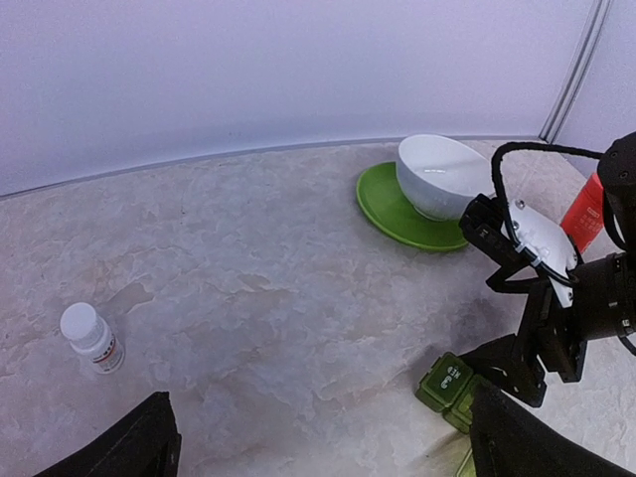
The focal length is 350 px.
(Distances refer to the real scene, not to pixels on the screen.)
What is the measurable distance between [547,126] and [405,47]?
468 millimetres

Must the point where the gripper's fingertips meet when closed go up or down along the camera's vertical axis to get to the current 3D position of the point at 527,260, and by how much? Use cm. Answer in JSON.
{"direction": "up", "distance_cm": 3.7}

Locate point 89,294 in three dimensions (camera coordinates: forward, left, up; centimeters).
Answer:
(27.0, 20.8, -5.1)

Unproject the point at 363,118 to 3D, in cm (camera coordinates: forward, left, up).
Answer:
(51.4, -6.7, 18.4)

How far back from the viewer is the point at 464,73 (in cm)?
50.5

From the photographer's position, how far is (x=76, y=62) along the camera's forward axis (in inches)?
11.92

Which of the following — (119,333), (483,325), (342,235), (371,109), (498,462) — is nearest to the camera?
(498,462)

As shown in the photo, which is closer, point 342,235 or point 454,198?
point 454,198

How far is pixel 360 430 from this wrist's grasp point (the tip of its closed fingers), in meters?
0.160

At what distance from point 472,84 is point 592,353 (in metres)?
0.461

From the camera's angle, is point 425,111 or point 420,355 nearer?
point 420,355

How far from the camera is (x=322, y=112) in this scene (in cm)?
48.4

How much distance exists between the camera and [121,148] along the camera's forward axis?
16.07 inches

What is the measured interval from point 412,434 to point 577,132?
74.9 centimetres

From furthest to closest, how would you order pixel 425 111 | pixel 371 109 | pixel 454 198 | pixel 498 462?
pixel 425 111
pixel 371 109
pixel 454 198
pixel 498 462

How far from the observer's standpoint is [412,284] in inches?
12.81

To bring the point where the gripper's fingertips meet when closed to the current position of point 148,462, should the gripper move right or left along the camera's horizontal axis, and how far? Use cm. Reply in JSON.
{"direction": "left", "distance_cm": 4.9}

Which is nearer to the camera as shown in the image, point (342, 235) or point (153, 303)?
point (153, 303)

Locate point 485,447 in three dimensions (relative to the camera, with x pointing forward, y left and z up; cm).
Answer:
(8.2, -4.8, -6.1)

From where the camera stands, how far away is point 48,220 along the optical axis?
1.054 feet

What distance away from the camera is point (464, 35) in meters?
0.451

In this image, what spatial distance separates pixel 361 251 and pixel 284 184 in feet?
0.416

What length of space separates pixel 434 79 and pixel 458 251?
0.302 m

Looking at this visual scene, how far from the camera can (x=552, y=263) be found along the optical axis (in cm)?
18.8

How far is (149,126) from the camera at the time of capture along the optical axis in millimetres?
404

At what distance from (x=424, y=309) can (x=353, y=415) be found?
0.397ft

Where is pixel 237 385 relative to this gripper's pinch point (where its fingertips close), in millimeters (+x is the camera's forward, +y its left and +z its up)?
(145, 62, -57)
